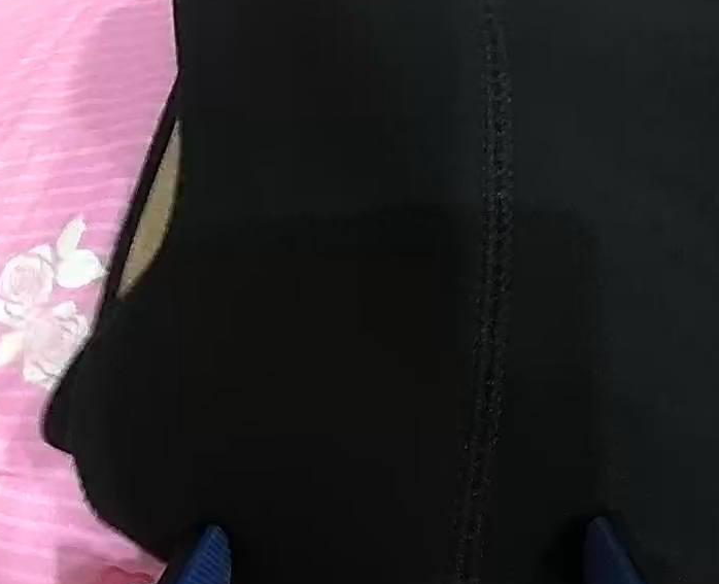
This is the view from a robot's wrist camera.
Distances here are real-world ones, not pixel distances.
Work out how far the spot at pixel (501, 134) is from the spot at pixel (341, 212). Roughly 1.4 inches in a straight line.
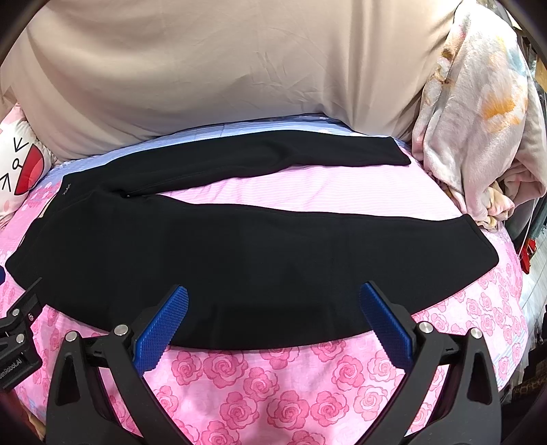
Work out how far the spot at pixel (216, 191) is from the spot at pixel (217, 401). Roughly 11.1 inches in a straight line.
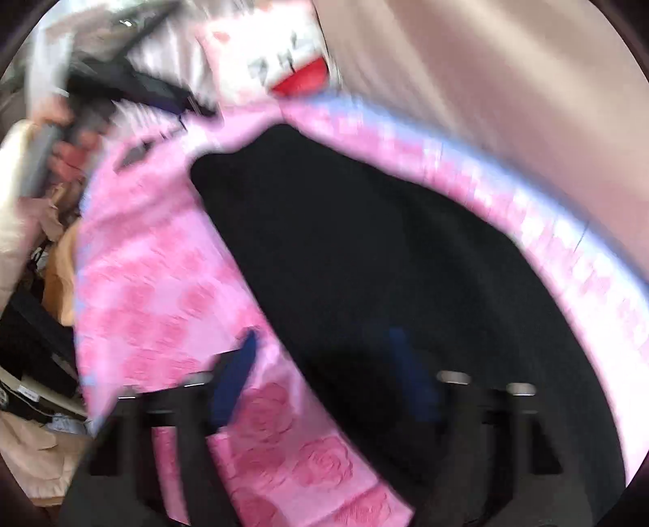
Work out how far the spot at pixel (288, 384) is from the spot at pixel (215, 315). Roughly 3.0 inches in a straight line.
